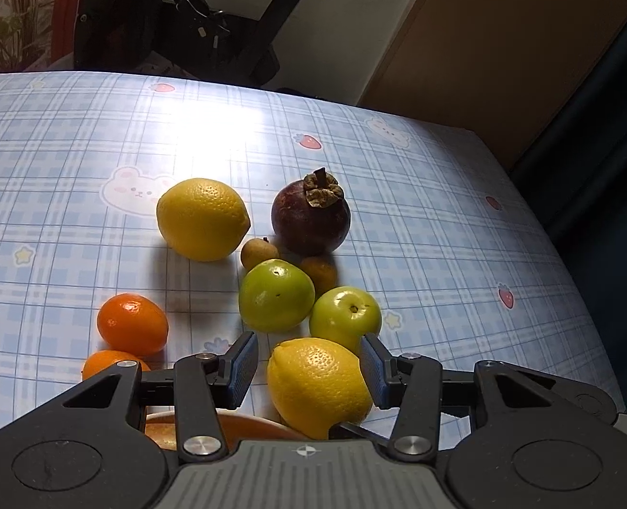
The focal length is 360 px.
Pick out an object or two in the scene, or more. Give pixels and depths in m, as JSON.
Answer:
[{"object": "blue checked cloth", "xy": [52, 172], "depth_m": 0.236}, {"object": "mangosteen", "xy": [311, 213], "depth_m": 0.243}]

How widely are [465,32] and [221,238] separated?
507 millimetres

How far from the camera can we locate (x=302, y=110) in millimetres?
407

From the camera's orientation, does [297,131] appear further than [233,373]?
Yes

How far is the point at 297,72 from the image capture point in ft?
3.88

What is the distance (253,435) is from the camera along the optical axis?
0.17 m

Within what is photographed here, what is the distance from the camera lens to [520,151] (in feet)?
1.89

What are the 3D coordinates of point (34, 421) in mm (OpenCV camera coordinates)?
(-60, 36, 53)

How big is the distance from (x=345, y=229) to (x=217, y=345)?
0.12 metres

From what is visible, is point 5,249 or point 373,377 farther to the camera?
point 5,249

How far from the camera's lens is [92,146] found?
26.5cm

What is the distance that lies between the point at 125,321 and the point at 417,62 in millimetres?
560

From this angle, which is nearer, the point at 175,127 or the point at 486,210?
the point at 175,127

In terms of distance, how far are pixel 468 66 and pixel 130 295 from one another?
577mm

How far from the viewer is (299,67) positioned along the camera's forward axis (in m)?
1.17

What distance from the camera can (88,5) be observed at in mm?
711

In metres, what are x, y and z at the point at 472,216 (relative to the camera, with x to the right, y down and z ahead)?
(0.193, -0.047, 0.403)

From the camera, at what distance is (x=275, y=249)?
247 mm
